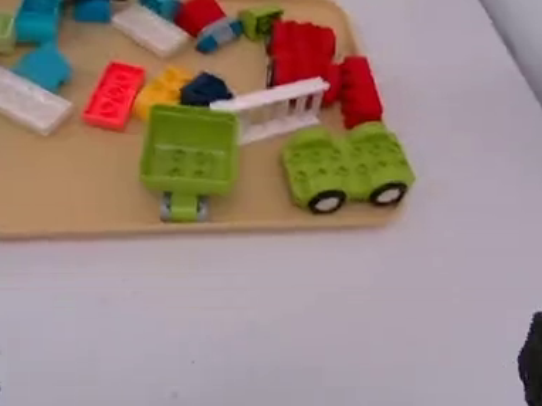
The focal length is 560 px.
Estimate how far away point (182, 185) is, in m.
0.37
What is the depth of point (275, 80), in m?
0.46
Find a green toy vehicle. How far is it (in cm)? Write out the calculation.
Location: (362, 163)
Opposite edges: (287, 174), (406, 159)
Apparent size = sqrt((406 - 287)^2 + (174 - 159)^2) = 120 px
Real size ≈ 9.1 cm
Depth = focal length * real size / apparent size = 560 * 9.1 / 120 = 42.5 cm
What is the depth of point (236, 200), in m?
0.41
